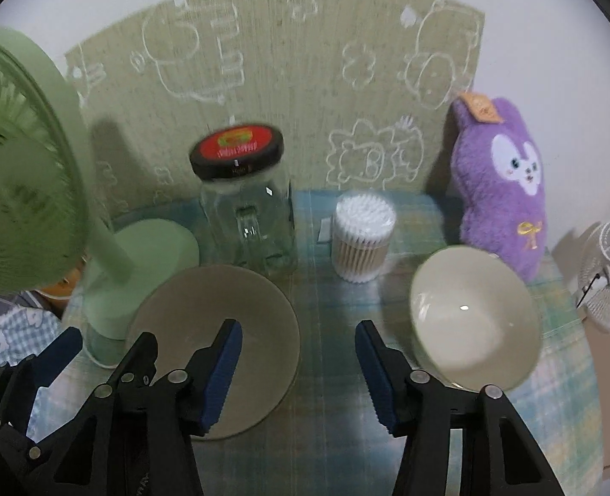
### How far off is the spot at (x=285, y=372) from whoever took this picture, in cm?
14.0cm.

### How far off is the spot at (x=361, y=315) from whoever took this picture, in cm?
23.4cm.

### How far off is the spot at (x=306, y=318) from whoever took this picture, in cm?
23.5cm.

### How far off is the spot at (x=238, y=52) from whoever took this picture, in cm?
20.5cm.

### How far off is the spot at (x=359, y=107) from whoever took this picture, in cm?
25.7cm.

### How far off is the spot at (x=225, y=245) from whoever took this picture, in cm?
20.7cm.

### From the camera, how far is the spot at (x=318, y=86), in cm?
24.0cm.

### how far is the spot at (x=238, y=52) from the spot at (x=318, y=86) in real life
Report lengths in cm.
9.2cm.

